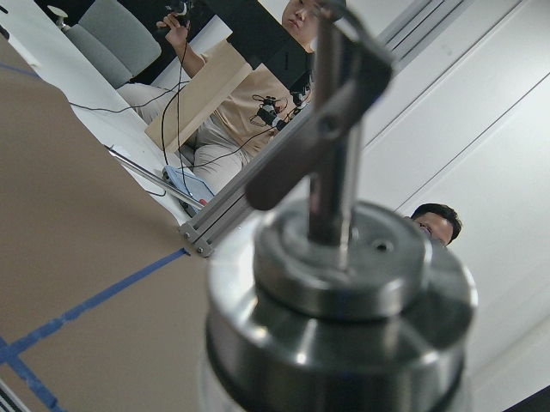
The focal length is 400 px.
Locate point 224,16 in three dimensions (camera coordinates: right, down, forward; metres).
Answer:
(-0.160, -0.588, 1.240)

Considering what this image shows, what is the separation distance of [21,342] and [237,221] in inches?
14.48

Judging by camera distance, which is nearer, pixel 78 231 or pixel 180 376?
pixel 180 376

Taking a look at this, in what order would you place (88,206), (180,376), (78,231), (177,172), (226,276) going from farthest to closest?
(177,172) > (88,206) > (78,231) > (180,376) > (226,276)

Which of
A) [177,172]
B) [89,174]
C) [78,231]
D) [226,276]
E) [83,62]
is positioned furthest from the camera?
[83,62]

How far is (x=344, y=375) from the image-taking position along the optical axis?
0.389 ft

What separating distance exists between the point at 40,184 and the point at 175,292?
0.678 ft

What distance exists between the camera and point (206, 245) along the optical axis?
64.3cm

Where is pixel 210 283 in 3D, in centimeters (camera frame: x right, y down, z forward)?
(-2.5, 3.0, 15.3)

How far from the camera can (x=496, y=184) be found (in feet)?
7.786

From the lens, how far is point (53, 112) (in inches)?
24.87

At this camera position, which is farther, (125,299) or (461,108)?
(461,108)

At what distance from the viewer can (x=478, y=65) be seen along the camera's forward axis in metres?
2.334

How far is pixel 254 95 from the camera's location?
1671 mm

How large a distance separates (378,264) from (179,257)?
492 mm

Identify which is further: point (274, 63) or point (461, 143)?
point (461, 143)

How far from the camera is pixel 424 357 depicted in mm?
123

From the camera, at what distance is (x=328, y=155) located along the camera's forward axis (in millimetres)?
132

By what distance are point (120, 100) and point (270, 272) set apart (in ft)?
4.488

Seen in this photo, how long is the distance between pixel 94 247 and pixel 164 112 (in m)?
0.874

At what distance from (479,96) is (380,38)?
2.087m

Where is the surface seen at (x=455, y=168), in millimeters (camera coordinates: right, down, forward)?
(1080, -218, 2398)

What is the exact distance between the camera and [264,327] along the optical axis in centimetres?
13.1
